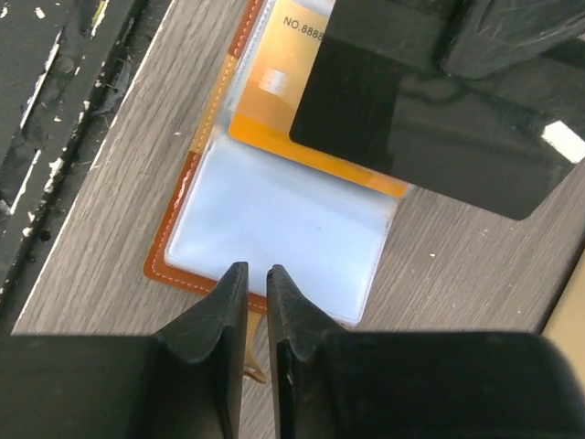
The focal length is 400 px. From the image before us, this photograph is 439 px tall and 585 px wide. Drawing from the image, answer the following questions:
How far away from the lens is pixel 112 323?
0.18m

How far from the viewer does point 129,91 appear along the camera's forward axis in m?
0.16

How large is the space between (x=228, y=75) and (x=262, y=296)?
0.10 meters

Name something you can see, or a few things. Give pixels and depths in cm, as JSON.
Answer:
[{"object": "thin dark glossy card", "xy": [428, 120], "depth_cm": 12.0}, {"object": "orange card", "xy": [282, 101], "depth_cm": 15.4}]

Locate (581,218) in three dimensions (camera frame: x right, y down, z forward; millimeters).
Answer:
(171, -1, 246)

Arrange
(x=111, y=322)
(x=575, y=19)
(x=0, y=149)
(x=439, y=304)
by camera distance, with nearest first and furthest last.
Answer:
(x=575, y=19)
(x=0, y=149)
(x=111, y=322)
(x=439, y=304)

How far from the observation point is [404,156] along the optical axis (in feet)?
0.42

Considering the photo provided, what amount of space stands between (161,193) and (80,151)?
1.43 inches

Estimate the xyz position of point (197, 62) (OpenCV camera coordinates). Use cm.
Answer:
(-3.9, -6.5, 16.1)

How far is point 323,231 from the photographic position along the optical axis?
177mm

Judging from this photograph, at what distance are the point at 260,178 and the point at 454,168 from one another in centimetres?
7.4

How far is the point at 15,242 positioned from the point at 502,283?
0.25 metres

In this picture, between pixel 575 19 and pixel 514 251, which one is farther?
pixel 514 251

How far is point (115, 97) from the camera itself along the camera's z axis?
0.512 feet

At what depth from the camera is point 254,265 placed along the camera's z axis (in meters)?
0.17

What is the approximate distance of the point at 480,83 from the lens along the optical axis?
0.370 ft

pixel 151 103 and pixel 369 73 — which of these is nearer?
pixel 369 73

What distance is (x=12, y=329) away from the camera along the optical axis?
0.17 meters
